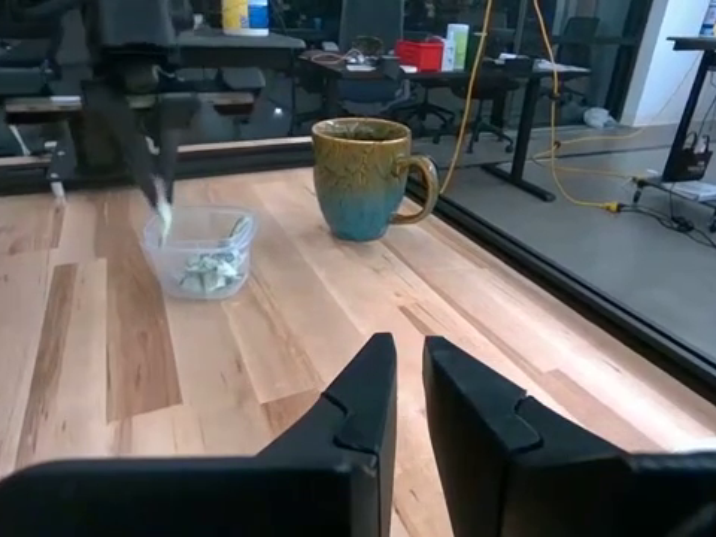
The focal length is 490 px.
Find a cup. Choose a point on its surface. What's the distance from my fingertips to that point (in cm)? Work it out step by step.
Where the fingertips would meet: pixel (416, 351), depth ≈ 10.9 cm
Cup: pixel (366, 161), depth ≈ 46.1 cm
Forward = object depth - fingertip depth = 46.1 - 10.9 = 35.2 cm
Right of the fingertips ≈ -1.3 cm
Down from the fingertips ≈ -12.1 cm
Straight-line distance = √(forward² + right² + down²) = √(35.2² + (-1.3)² + (-12.1)²) = 37.2 cm
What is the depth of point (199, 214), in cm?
44.7
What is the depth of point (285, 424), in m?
0.299
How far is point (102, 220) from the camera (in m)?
0.543
